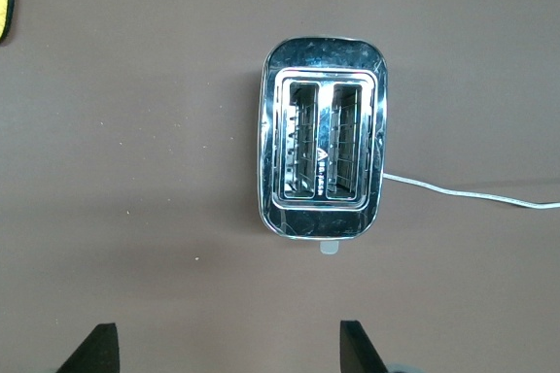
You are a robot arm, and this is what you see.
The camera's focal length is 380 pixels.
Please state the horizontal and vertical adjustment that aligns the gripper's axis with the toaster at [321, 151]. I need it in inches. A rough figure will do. 4 to the right / 3 up
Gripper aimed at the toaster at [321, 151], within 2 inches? No.
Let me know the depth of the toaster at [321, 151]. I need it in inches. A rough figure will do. 18
